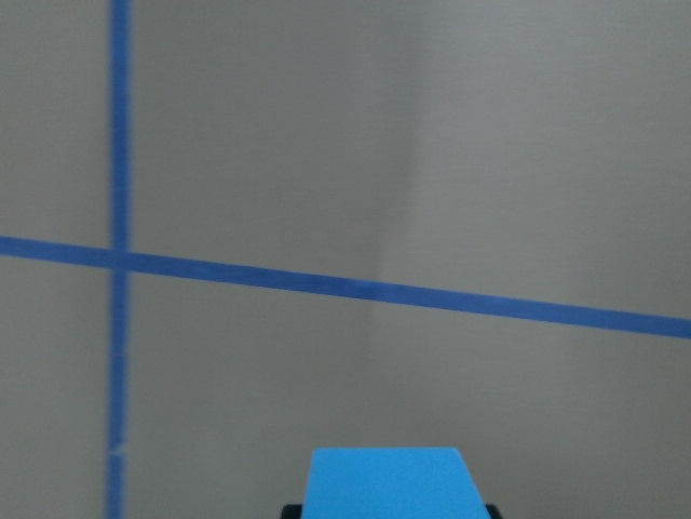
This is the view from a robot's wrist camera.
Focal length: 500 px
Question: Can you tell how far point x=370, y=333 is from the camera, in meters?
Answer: Close to 0.26 m.

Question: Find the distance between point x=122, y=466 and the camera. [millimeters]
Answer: It's 270 mm away.

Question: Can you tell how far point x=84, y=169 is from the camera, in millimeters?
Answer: About 249 mm from the camera.

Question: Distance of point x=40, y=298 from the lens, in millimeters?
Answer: 258 mm.

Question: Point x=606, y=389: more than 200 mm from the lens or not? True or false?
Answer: true

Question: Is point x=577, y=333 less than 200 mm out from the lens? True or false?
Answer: false

